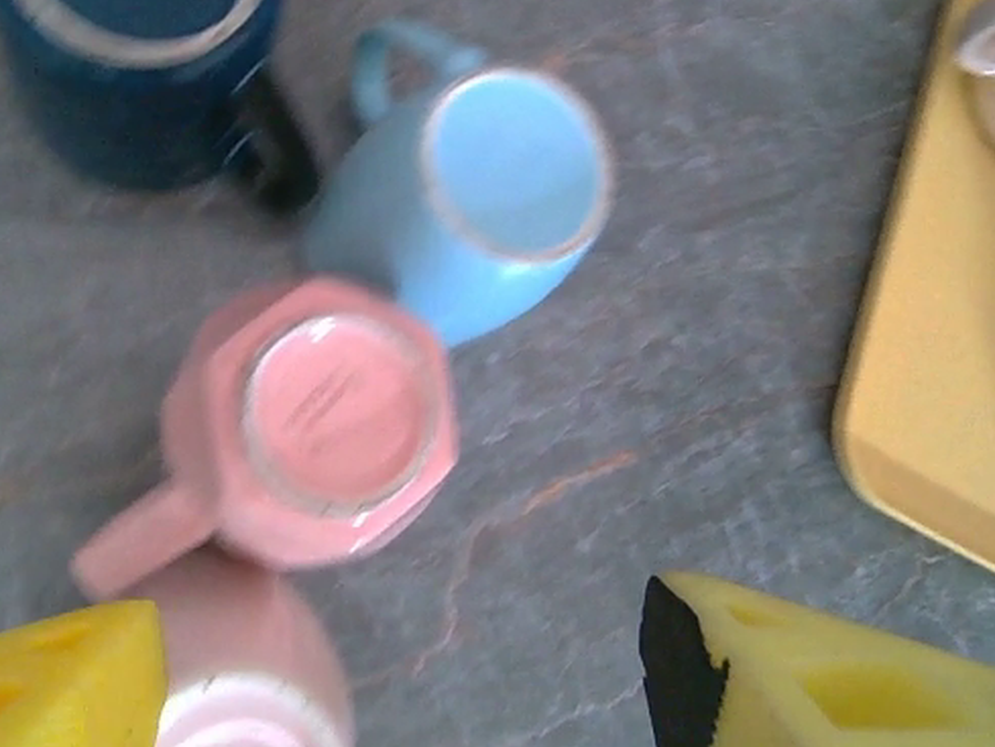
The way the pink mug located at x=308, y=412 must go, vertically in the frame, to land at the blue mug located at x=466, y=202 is up.
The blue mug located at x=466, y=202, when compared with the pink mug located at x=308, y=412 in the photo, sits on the right.
